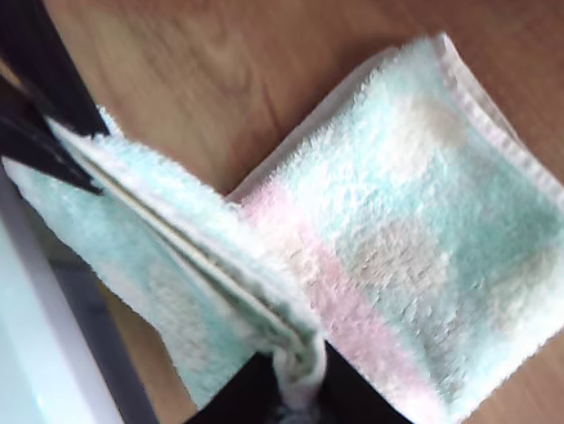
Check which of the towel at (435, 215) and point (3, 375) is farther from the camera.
point (3, 375)
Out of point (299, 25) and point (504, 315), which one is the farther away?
point (299, 25)
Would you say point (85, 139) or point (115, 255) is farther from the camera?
point (115, 255)
